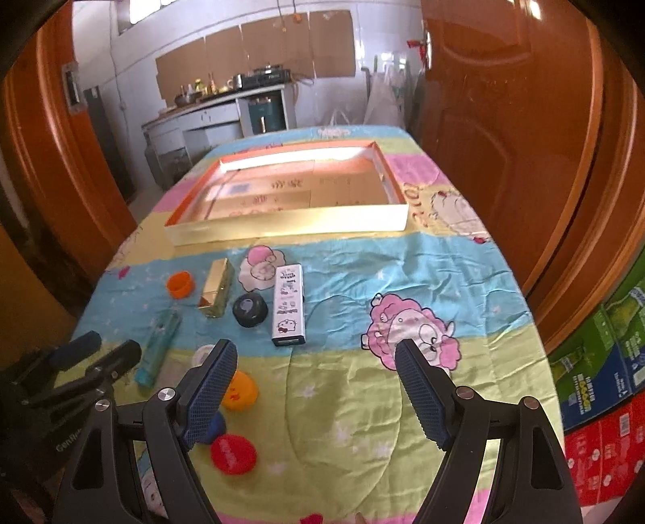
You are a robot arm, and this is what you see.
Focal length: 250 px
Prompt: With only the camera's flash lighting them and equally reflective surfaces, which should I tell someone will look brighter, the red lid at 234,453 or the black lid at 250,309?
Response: The red lid

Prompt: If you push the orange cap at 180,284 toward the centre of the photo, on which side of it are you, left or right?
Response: Left

